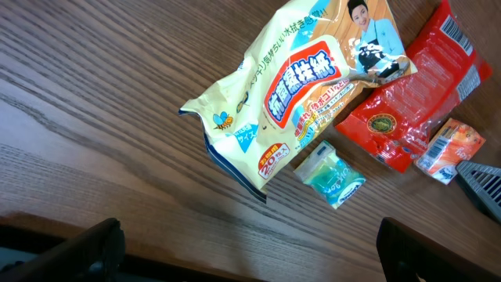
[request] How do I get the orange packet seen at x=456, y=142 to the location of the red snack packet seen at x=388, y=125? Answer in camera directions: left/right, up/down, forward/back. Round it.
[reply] left 11 cm, then up 2 cm, then back 4 cm
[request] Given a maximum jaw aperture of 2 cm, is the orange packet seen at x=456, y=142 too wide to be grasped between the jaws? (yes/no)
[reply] yes
